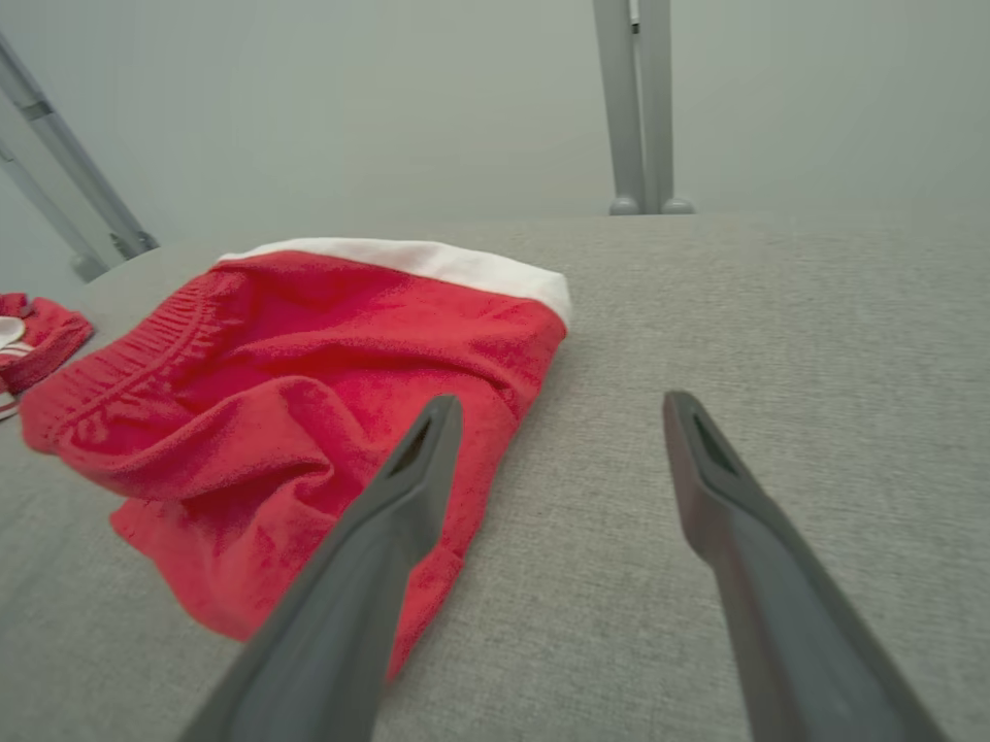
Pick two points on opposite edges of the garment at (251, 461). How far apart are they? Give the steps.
Physical size ≈ 14.3 cm
Edge pixels: (186, 608), (351, 240)
Size in the image = √((351 - 186)² + (608 - 240)²) = 403 px
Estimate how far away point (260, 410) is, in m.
0.163
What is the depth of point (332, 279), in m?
0.203
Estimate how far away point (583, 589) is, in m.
0.166
